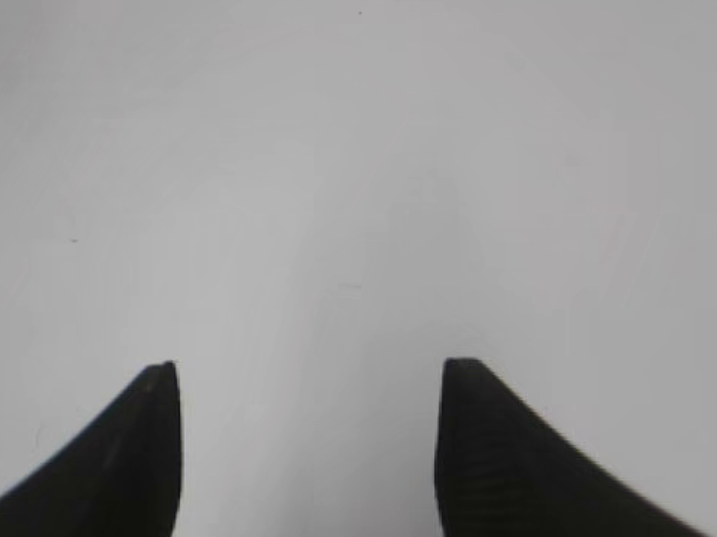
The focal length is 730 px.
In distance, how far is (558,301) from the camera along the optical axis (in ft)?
1.305

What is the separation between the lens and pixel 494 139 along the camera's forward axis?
1.515 feet

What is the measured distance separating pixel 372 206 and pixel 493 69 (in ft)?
0.478

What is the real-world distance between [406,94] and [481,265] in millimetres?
139

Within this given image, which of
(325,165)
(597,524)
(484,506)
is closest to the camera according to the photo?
(597,524)

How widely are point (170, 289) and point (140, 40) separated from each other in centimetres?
20.6

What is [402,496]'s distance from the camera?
0.336 meters

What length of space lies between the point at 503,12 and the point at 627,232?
201 millimetres

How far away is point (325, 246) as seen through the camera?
41.0cm

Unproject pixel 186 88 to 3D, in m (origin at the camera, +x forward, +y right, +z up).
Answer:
(0.473, -0.113, 0.118)

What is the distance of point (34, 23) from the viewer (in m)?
0.501

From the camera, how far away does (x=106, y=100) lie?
463 millimetres

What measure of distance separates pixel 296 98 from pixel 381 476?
252 millimetres

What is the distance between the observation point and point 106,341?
0.368 meters

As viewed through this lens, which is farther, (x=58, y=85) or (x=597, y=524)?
(x=58, y=85)

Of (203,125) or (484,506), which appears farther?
(203,125)

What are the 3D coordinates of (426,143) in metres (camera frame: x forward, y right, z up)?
(0.457, 0.042, 0.078)

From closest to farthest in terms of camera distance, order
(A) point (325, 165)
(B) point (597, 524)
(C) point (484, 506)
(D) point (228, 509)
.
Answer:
(B) point (597, 524)
(C) point (484, 506)
(D) point (228, 509)
(A) point (325, 165)

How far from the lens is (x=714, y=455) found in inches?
14.00

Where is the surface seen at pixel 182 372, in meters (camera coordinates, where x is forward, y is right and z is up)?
(0.362, -0.088, -0.052)

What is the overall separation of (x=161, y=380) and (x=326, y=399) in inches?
10.07

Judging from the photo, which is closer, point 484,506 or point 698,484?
point 484,506

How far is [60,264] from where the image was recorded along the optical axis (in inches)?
15.43
